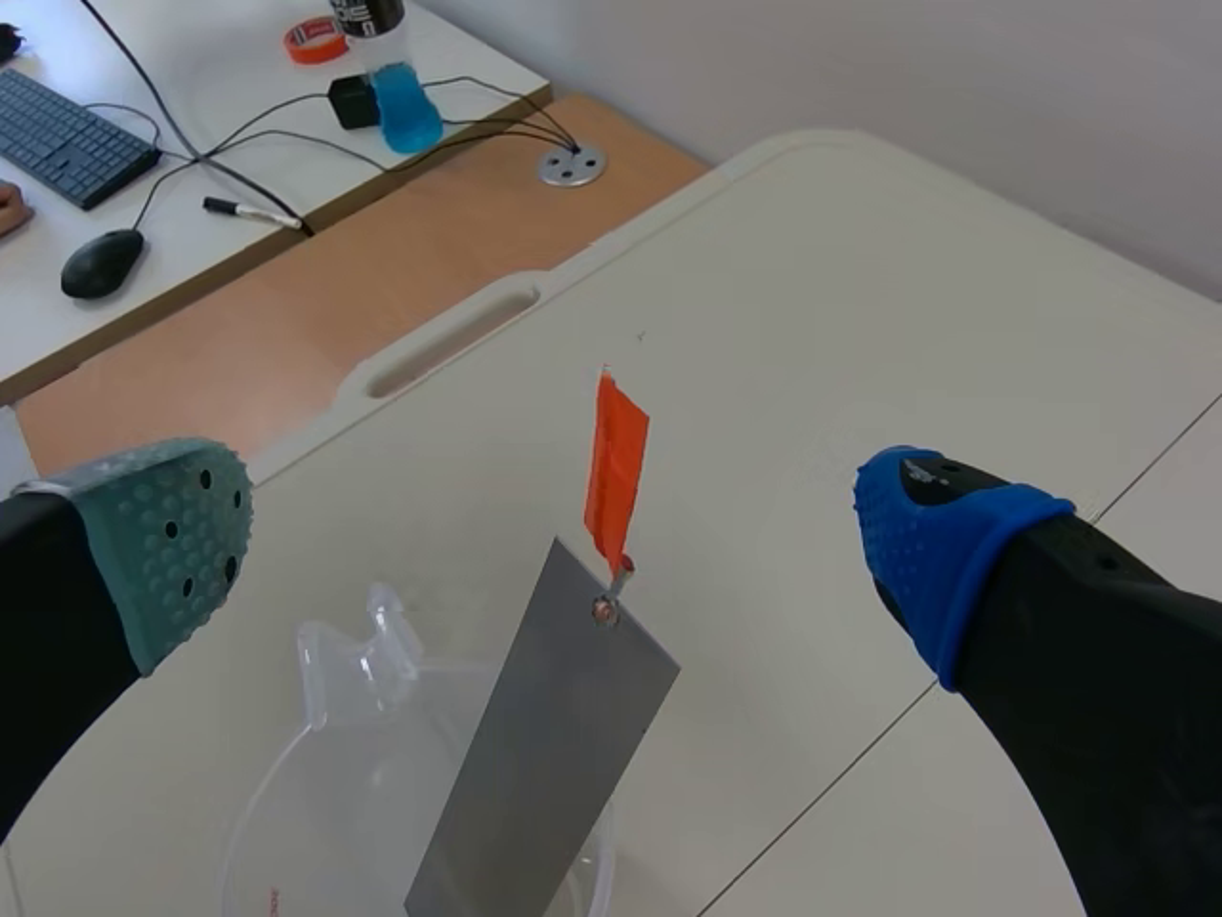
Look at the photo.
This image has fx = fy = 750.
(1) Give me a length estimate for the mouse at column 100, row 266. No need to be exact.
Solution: approx. 9 centimeters
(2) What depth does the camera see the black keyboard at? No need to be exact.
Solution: approx. 94 centimeters
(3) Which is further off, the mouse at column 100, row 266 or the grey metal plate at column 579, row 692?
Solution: the mouse
